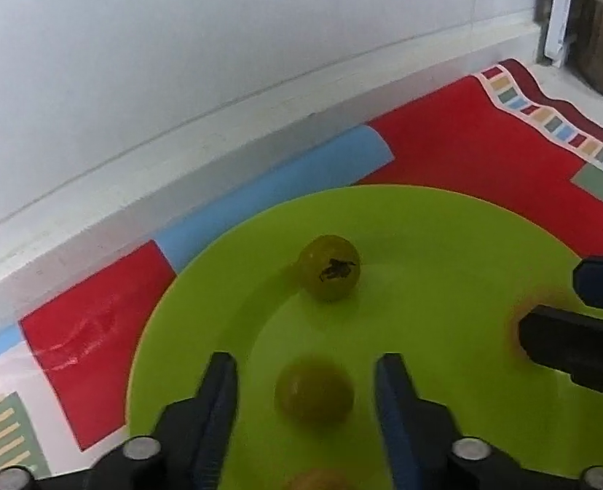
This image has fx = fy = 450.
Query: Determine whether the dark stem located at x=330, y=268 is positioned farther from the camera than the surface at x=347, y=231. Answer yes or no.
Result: No.
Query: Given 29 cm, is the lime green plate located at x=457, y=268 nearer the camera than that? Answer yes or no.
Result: Yes.
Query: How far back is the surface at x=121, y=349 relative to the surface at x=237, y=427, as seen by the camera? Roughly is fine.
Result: 3 cm.
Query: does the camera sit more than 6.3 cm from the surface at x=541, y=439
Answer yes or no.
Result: Yes.
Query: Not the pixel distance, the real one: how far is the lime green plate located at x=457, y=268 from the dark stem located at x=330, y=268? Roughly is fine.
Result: 7 cm.
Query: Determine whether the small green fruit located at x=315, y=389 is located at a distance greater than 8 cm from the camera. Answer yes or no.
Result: Yes.
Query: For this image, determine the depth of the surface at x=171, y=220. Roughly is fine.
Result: 23 cm.
